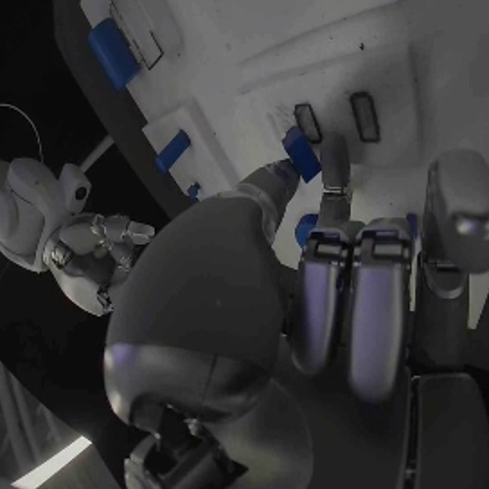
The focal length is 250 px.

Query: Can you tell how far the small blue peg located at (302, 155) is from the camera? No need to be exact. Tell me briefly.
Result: Its depth is about 13cm.
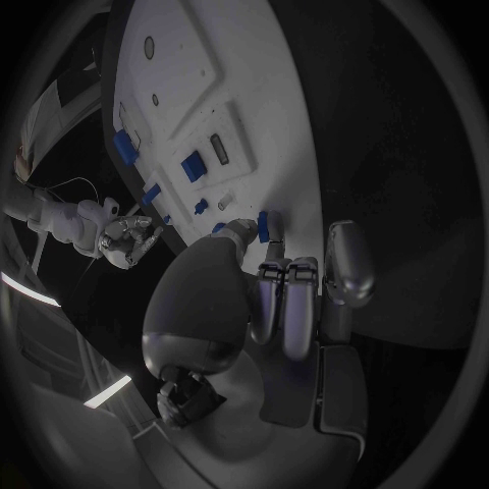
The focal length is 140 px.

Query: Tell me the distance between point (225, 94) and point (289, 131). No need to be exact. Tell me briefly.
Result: approx 6cm
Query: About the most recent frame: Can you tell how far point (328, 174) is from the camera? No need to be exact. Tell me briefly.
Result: It's about 9cm away.
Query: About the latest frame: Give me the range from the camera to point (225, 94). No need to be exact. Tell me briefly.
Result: Estimated at 8cm.
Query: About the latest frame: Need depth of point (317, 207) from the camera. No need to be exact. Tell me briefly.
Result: Estimated at 11cm.
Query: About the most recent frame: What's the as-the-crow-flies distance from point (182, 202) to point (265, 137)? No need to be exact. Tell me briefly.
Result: Close to 20cm.
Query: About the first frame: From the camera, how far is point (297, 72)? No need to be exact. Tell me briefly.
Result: That's 11cm.
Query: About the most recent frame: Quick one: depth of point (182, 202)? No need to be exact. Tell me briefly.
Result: About 24cm.
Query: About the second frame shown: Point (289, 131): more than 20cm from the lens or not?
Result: Nope
